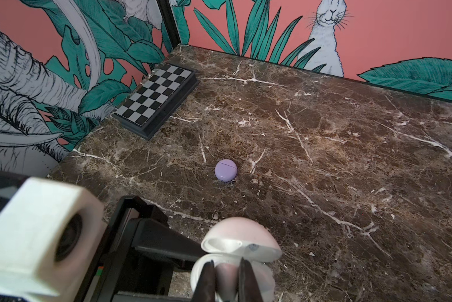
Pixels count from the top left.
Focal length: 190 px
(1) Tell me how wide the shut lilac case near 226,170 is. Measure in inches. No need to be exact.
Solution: It measures about 2 inches.
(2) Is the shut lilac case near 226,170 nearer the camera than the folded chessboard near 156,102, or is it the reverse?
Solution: Should be the shut lilac case.
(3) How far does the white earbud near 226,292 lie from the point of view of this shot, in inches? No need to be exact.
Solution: 4 inches, roughly.
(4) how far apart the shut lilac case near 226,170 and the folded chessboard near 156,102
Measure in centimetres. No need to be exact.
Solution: About 28 centimetres apart.
